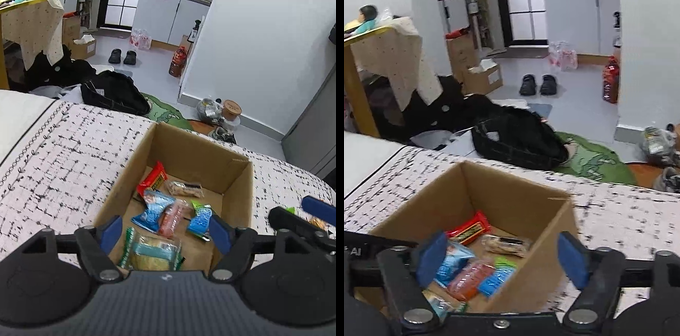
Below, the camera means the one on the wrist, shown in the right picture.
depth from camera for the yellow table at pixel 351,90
0.899 m.

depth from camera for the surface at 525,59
2.576 m.

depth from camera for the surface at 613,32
2.013 m.

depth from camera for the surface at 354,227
0.389 m.

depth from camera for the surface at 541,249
0.218 m.

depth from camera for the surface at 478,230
0.340 m.

